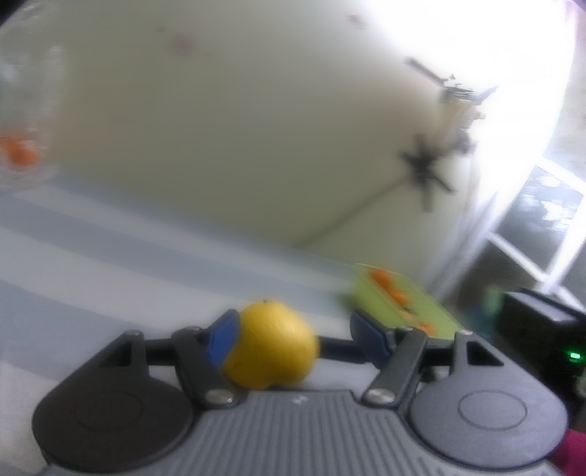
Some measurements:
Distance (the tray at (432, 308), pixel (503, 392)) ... 42.5 cm
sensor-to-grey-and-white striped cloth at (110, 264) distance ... 20.0 cm
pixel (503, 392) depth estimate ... 4.7 cm
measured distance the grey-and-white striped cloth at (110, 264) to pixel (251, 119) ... 26.4 cm
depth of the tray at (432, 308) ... 42.8 cm
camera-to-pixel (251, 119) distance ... 34.8 cm
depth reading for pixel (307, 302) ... 33.3 cm
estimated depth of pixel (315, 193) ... 45.8 cm
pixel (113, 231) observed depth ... 23.9 cm
